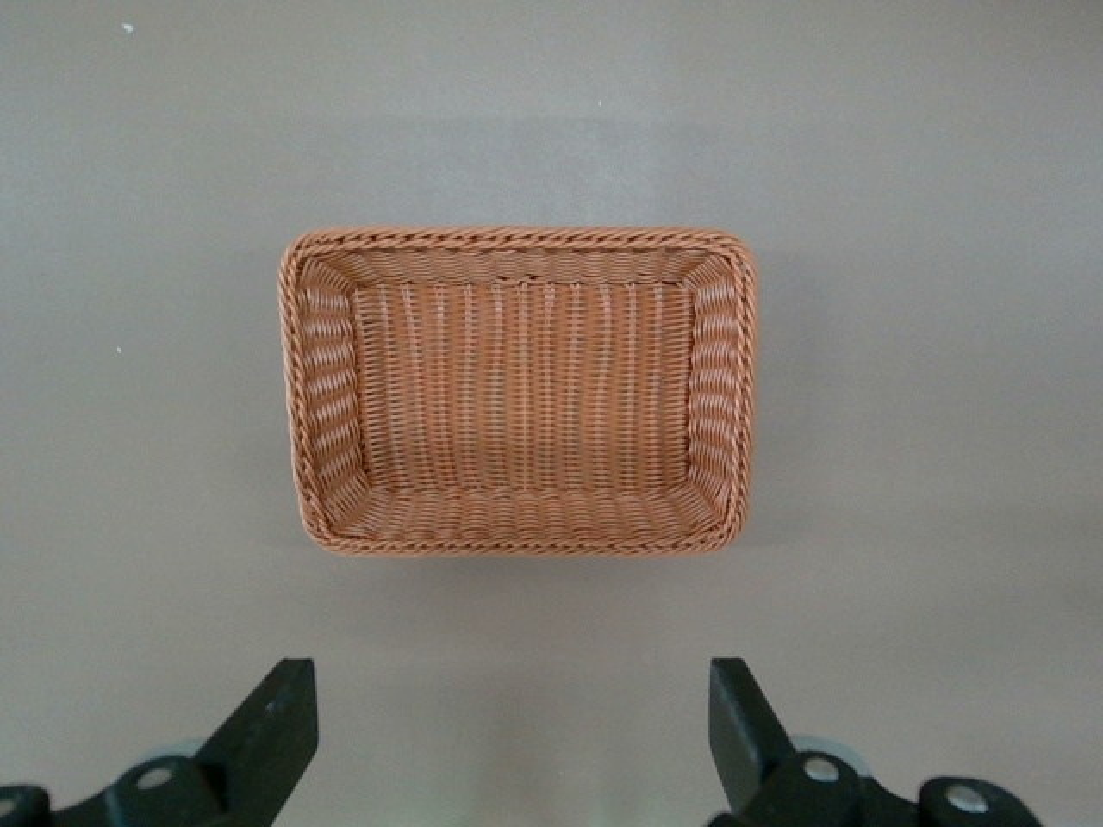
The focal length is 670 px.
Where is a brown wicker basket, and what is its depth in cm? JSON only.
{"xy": [507, 388], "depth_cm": 54.3}
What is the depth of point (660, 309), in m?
0.534
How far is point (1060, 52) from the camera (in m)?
0.506
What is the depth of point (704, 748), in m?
0.606
